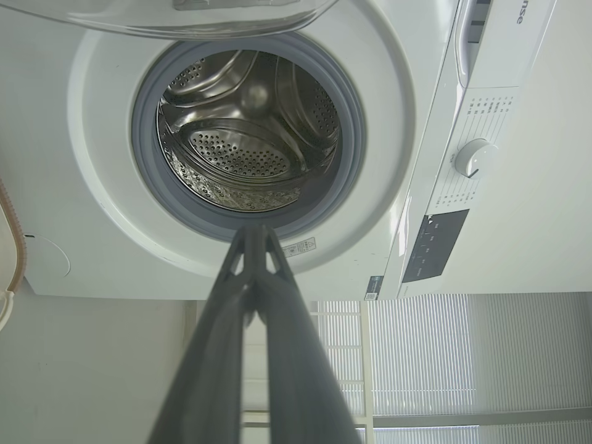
which is deeper point <139, 308> or point <73, 264>
[A] point <139, 308>
[B] point <73, 264>
[A] point <139, 308>
Which is further into the scene, point <151, 196> or point <321, 241>?
[A] point <151, 196>
[B] point <321, 241>
[B] point <321, 241>
In this picture, how far from the camera is point <496, 354>?
[A] 95.9 cm
[B] 29.7 cm
[C] 172.3 cm
[D] 53.4 cm
[C] 172.3 cm
